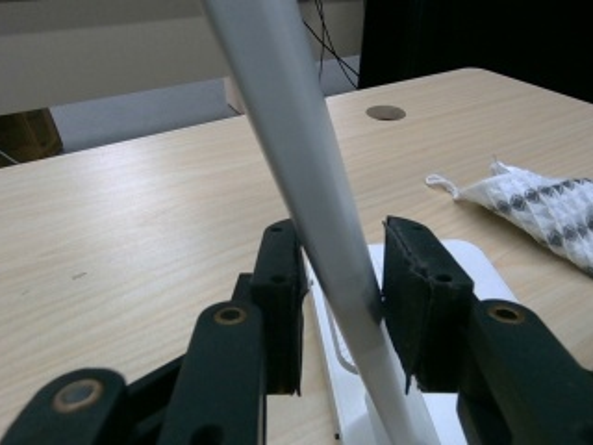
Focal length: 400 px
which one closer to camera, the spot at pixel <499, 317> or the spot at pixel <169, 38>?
the spot at pixel <499, 317>

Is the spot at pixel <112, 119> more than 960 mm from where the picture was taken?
yes

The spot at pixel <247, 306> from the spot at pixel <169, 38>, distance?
about 1597 mm

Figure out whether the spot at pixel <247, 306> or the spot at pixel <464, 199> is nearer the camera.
the spot at pixel <247, 306>

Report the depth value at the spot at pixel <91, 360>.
about 227 mm

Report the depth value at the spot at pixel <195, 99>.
about 2369 mm

